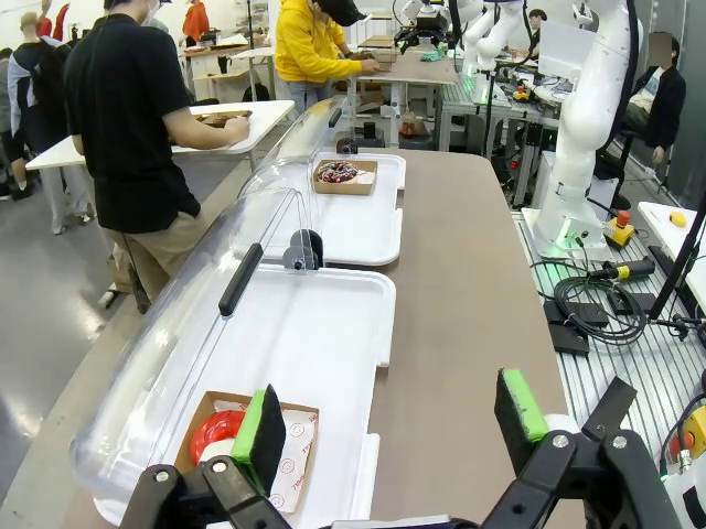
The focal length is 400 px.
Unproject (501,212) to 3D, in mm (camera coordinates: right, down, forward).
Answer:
(327, -127, 829)

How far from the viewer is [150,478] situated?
85 millimetres

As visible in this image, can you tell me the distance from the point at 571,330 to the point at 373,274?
0.443 metres

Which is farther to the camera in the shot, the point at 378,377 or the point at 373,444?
the point at 378,377

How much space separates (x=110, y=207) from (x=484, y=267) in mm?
946

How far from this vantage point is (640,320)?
0.713 meters

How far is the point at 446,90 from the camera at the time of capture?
2.418 meters

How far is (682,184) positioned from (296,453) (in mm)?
3803

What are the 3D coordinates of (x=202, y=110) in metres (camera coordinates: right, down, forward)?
(-0.671, -0.716, 1.614)

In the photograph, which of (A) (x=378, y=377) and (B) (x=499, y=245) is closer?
(A) (x=378, y=377)

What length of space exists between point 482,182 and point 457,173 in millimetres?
73

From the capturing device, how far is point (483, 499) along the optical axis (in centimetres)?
36.9

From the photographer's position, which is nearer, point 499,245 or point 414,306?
point 414,306

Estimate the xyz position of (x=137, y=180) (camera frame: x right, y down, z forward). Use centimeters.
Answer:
(-55.6, -23.3, 91.7)

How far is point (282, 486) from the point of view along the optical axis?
0.379 meters

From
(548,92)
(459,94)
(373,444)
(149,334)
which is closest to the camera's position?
(149,334)

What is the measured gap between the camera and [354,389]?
484 mm

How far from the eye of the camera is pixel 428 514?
361 mm

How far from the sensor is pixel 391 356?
532mm

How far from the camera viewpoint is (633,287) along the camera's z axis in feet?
2.718

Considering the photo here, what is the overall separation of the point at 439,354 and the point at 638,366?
483 millimetres

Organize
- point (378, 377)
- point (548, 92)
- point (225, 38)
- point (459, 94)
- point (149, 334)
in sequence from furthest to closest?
point (225, 38) > point (459, 94) > point (548, 92) > point (378, 377) > point (149, 334)

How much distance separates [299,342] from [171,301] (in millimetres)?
212
